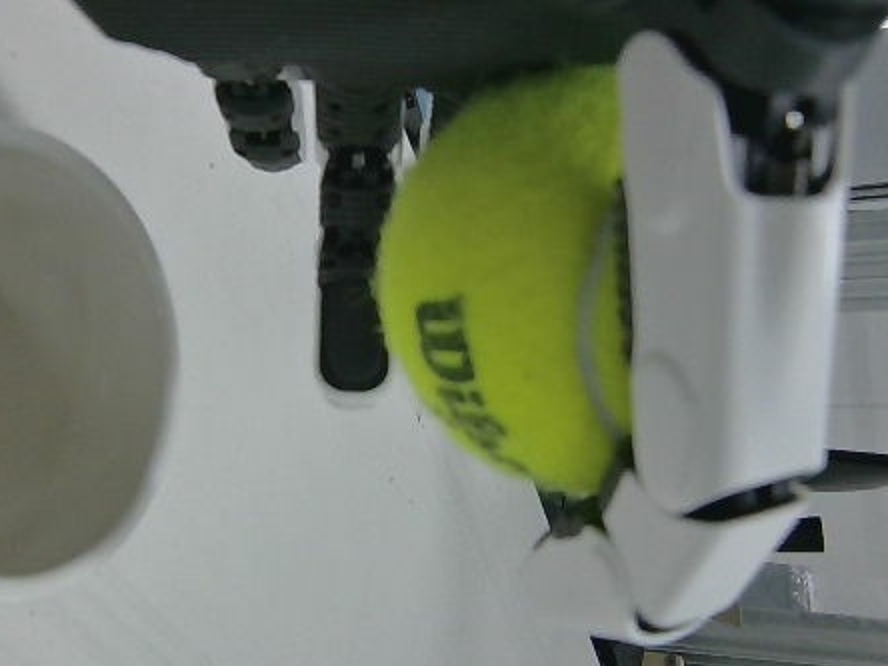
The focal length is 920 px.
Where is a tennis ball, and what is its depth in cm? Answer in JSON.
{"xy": [501, 271], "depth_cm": 9.8}
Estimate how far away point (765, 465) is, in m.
0.09
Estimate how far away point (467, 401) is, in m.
0.11
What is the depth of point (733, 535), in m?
0.09
